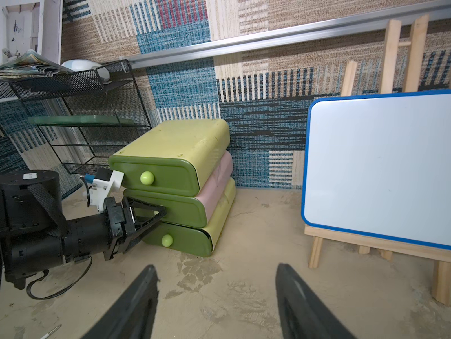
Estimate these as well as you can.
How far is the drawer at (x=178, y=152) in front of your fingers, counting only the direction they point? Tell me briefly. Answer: Estimated 10.1 in.
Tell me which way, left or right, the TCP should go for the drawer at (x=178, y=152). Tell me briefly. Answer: Left, no doubt.
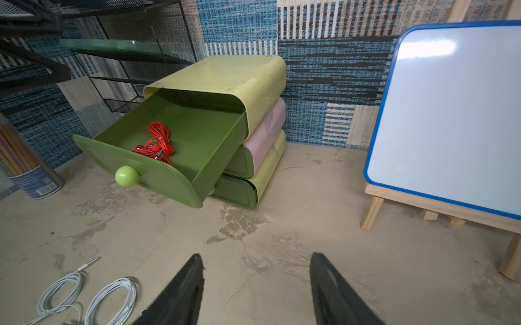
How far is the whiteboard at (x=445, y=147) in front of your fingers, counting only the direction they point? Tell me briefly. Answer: Estimated 6.8 in.
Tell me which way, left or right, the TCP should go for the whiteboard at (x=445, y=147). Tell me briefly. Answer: Right, no doubt.
